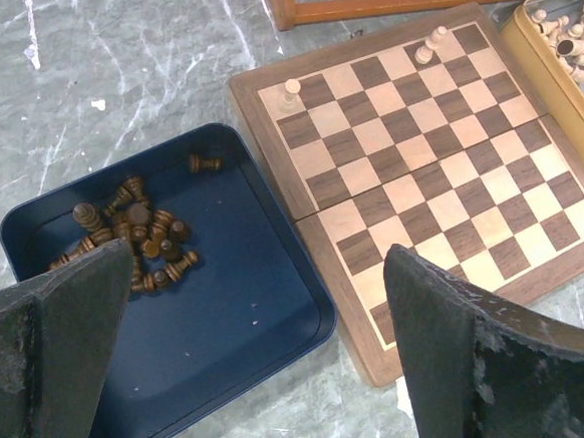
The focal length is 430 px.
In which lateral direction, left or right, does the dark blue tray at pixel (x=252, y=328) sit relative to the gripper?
Left.

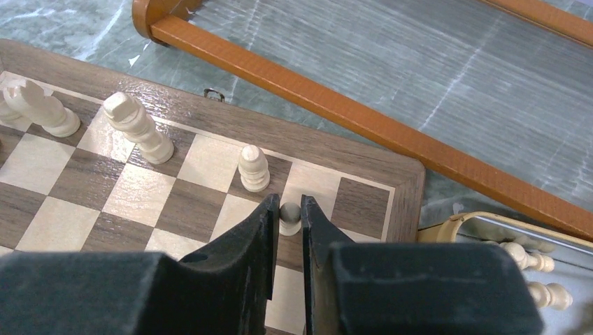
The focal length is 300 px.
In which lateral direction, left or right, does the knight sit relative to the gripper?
Left.

